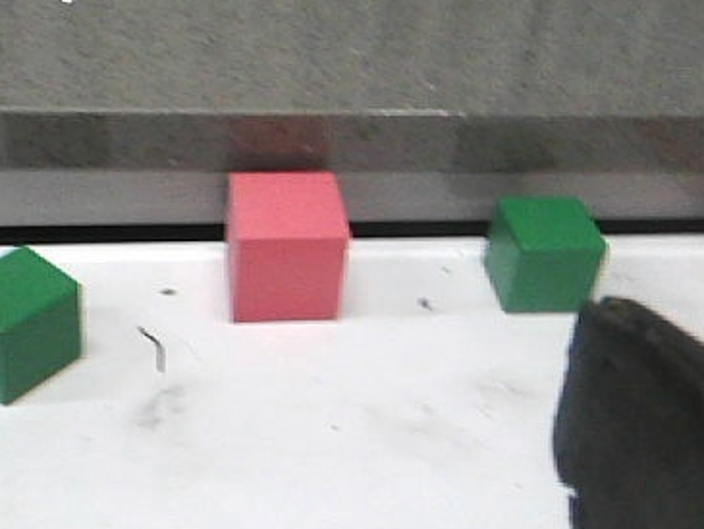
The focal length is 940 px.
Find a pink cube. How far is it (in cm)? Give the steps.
Location: (290, 234)
Edges: (288, 172), (288, 319)
Apparent span = 319 − 172 = 147 px
True span ≈ 8.1 cm
Depth = focal length × true span ÷ apparent span = 940 × 8.1 ÷ 147 = 51.8 cm
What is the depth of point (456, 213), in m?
0.58
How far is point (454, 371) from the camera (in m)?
0.49
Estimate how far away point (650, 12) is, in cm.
67.3
